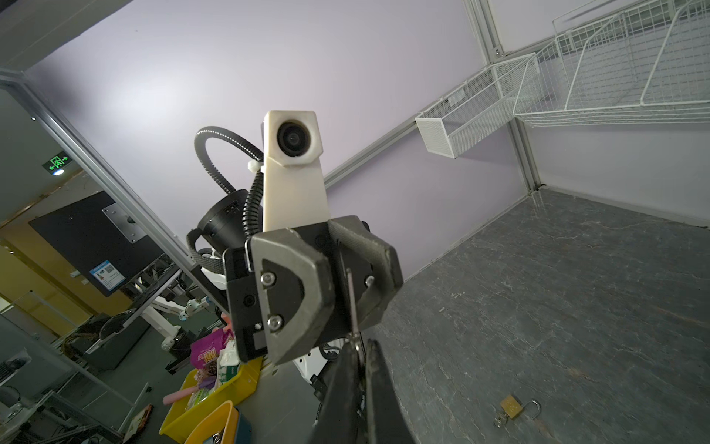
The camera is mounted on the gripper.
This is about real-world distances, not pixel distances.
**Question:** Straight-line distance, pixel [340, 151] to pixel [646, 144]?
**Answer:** 0.68 m.

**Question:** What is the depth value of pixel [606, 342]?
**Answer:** 0.41 m.

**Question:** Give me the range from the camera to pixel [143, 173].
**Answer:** 0.64 m.

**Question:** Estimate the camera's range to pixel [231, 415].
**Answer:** 0.61 m.

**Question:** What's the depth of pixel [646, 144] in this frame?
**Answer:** 0.51 m.

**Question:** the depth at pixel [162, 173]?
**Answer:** 0.65 m.

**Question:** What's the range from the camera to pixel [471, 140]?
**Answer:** 0.61 m.

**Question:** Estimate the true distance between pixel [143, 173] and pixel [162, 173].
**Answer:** 0.04 m.

